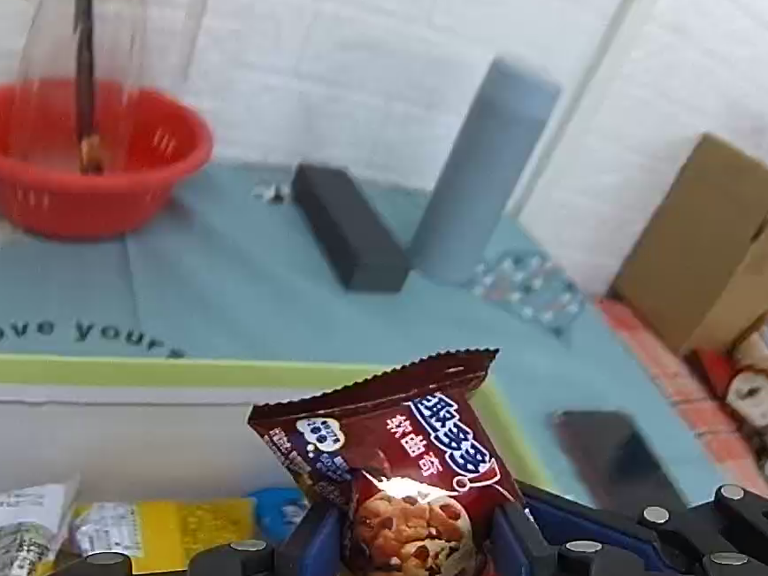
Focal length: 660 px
Would the grey cylinder near (510, 109) need a longer hook than the cookie packet near (398, 449) to pull it in to the camera?
Yes
Using the usual image convention with the origin at the top-left corner, which has a smaller row index: the cookie packet near (398, 449) or the grey cylinder near (510, 109)?
The grey cylinder
Counting pixel columns from the left edge, does the grey cylinder near (510, 109) come before the middle column?
No
If a depth image from this camera shows near things brighter, would the cookie packet near (398, 449) appear brighter than the grey cylinder near (510, 109)?
Yes
If you read the image row by row starting at the bottom edge, which of the grey cylinder near (510, 109) or the cookie packet near (398, 449) comes up first?
The cookie packet
